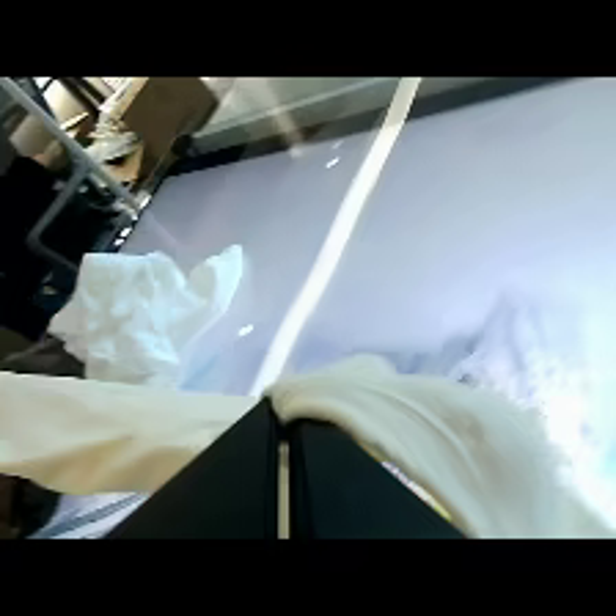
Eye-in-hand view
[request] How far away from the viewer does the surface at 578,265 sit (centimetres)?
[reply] 65.6 cm
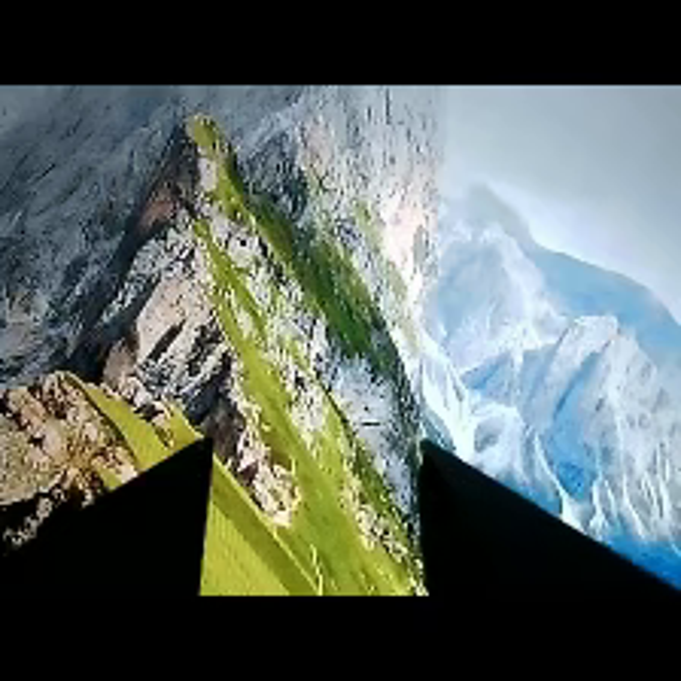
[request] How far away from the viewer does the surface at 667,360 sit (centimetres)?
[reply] 46.8 cm
